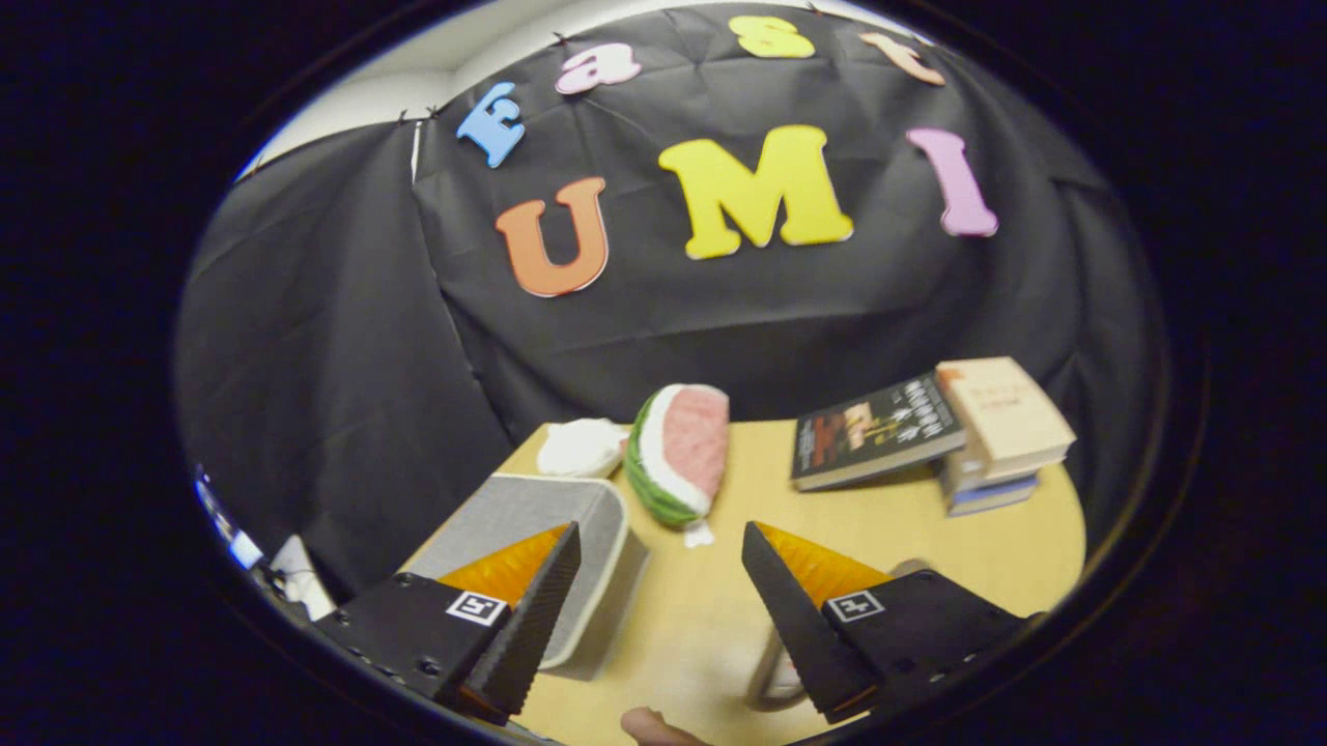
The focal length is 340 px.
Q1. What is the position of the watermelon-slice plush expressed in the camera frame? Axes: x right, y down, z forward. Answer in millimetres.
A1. (3, 122, 434)

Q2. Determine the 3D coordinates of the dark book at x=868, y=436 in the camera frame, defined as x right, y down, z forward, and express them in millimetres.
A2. (285, 96, 422)

